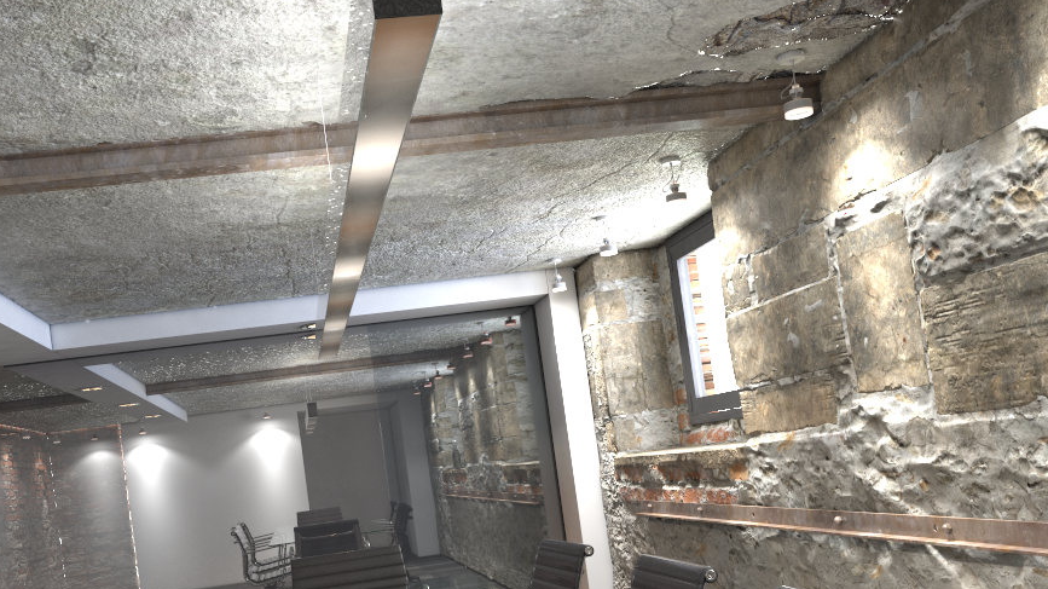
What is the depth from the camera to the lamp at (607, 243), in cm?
480.1
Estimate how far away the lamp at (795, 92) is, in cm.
297.4
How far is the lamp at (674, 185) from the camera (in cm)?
393.6
